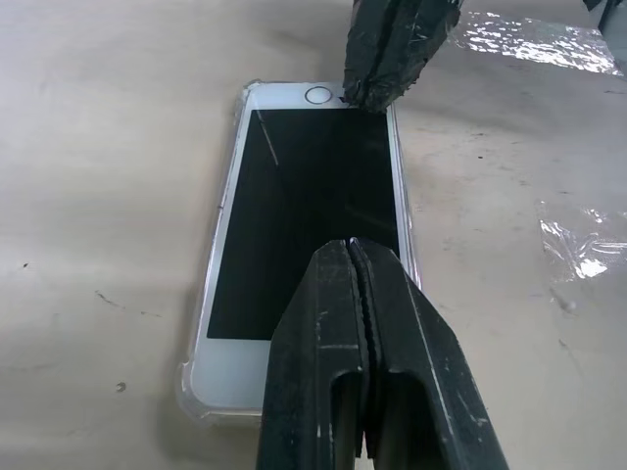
What is the true 3D distance from pixel <172, 425> to pixel <195, 344>? [meters]
~0.02 m

Compare the depth of pixel <172, 425> and pixel <486, 123>; which is closer to the camera?
pixel <172, 425>

Pixel <62, 175> is how far from the camera? [meters]
~0.13 m

If I drew a straight line from pixel <356, 175> to pixel <120, 387>, how long would it be? [meters]
~0.09 m

What's the camera's distance to pixel <356, 175>? [meters]
~0.13 m

From where this photo was taken, how far away is pixel <195, 344>? [meters]
~0.10 m

